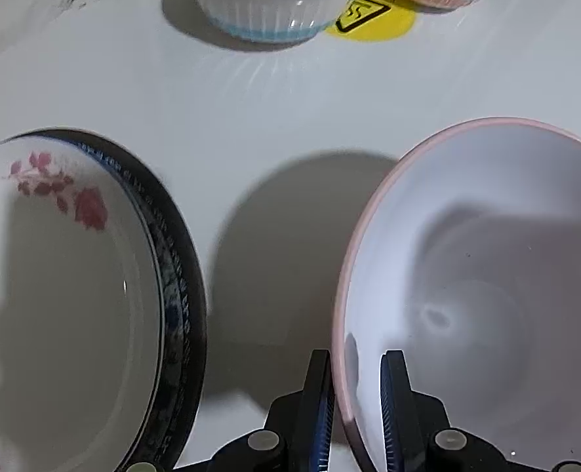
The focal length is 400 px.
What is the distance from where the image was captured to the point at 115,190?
0.164 m

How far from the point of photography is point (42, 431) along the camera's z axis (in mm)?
162

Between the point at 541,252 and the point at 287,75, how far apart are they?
0.179m

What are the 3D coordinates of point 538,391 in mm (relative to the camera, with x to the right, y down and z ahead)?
(112, 71, 149)

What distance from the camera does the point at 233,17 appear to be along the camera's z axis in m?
0.205

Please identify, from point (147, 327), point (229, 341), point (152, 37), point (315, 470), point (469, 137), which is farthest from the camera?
point (152, 37)

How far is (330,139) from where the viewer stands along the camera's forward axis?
0.745 feet

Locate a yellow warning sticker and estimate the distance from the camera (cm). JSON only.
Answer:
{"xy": [376, 17], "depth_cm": 26.7}

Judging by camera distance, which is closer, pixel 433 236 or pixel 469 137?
pixel 469 137

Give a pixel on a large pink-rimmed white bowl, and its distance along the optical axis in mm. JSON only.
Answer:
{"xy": [519, 273], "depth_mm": 164}

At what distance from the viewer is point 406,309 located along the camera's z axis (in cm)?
16.2

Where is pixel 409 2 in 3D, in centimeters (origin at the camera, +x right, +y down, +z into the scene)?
(8.8, -19.2, 27.9)

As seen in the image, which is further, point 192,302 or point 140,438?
point 192,302

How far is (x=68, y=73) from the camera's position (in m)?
0.232

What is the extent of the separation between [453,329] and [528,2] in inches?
14.15

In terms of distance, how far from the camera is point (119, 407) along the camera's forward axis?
0.523 ft

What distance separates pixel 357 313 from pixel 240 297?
0.082 meters

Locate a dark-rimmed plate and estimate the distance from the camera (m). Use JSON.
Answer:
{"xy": [179, 260], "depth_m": 0.165}

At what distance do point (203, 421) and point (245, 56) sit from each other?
0.702 ft

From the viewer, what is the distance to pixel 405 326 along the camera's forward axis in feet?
0.528
